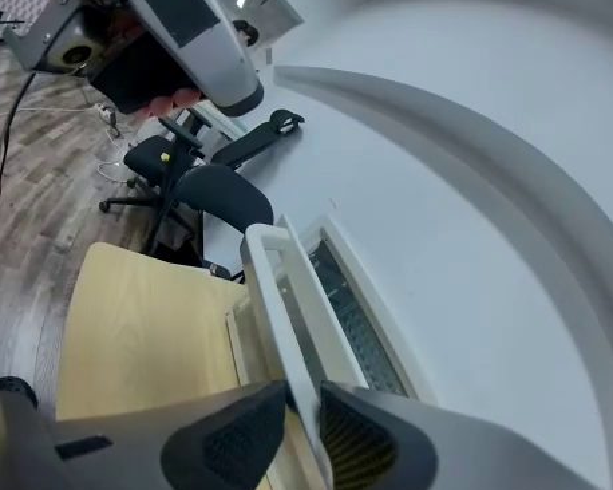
In this image, which is closer: point x=186, y=119 or point x=348, y=279? Point x=348, y=279.
Where along the depth axis is the handle bar located at x=271, y=293, counting from the camera? About 0.13 meters.
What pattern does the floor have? Wood-grain planks
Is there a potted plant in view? No, there is no potted plant in view.
Which is the far one, point x=236, y=417 or point x=438, y=176? Point x=438, y=176.
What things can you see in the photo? Gripper fingers, a white appliance with a handle, a light wood surface, black office chairs, a hand, cables, a wall and the floor
